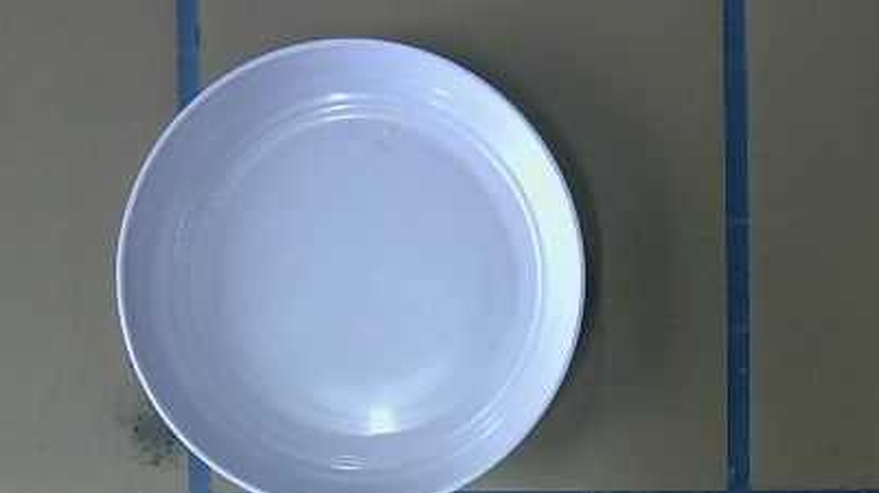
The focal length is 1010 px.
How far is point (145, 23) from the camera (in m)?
0.450
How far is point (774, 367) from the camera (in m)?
0.438
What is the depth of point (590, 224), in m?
0.441
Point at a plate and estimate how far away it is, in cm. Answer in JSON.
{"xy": [351, 253], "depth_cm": 44.4}
